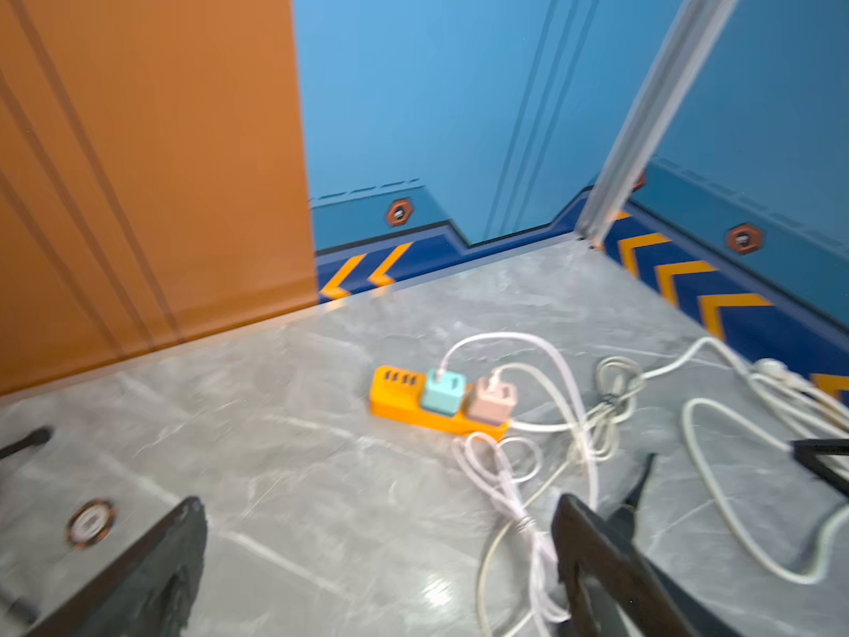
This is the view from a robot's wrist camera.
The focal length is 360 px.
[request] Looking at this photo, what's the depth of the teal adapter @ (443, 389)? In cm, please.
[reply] 37.1 cm
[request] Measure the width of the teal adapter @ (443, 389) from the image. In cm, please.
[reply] 4.1 cm
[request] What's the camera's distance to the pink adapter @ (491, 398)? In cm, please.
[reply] 36.2 cm
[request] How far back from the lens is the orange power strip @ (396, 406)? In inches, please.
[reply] 16.0 in
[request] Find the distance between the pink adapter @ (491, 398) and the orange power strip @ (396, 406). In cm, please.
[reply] 10.6 cm
